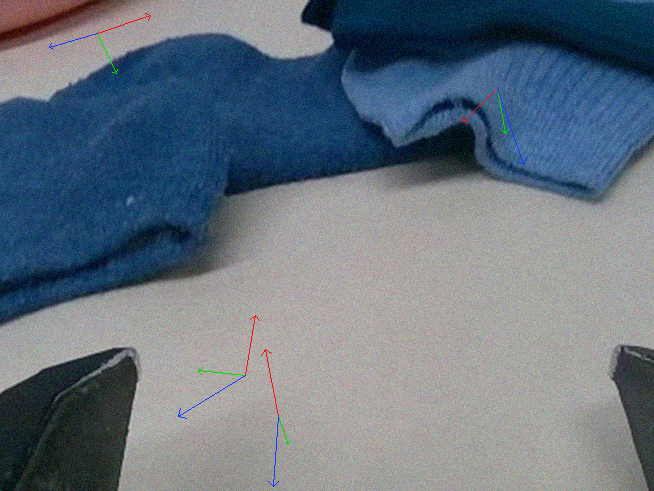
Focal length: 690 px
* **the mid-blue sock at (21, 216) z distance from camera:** 17.4cm.
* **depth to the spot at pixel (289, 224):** 17.6cm.
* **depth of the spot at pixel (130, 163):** 17.1cm.
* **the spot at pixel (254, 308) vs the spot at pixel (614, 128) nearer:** The spot at pixel (254, 308).
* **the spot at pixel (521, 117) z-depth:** 18.4cm.
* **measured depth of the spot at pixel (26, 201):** 17.9cm.
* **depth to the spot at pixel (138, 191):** 16.5cm.
